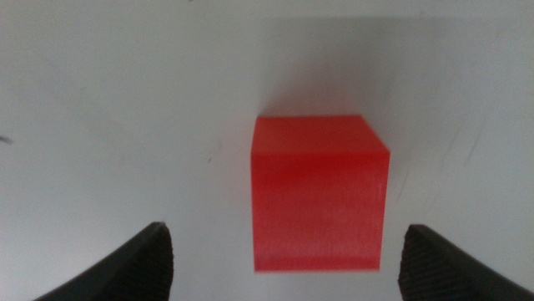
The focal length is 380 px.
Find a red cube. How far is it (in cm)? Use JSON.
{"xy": [319, 192], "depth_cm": 12.9}
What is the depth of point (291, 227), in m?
0.13
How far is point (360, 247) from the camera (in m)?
0.14
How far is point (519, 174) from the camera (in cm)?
18.4
